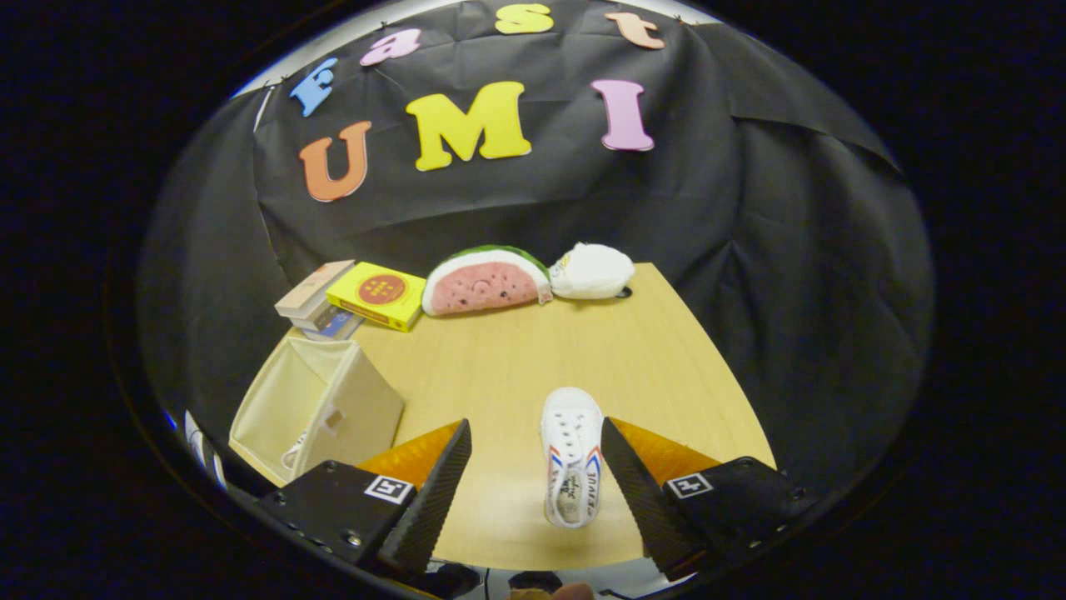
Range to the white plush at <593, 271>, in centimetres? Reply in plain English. 55.1 centimeters from the camera.
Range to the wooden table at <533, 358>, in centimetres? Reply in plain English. 46.3 centimeters from the camera.
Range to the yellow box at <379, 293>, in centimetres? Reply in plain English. 57.9 centimeters from the camera.
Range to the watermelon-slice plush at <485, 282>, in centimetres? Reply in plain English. 56.4 centimeters from the camera.
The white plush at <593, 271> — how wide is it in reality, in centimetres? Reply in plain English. Approximately 19.2 centimeters.
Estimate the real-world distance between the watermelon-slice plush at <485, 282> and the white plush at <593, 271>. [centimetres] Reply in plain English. I get 22.8 centimeters.
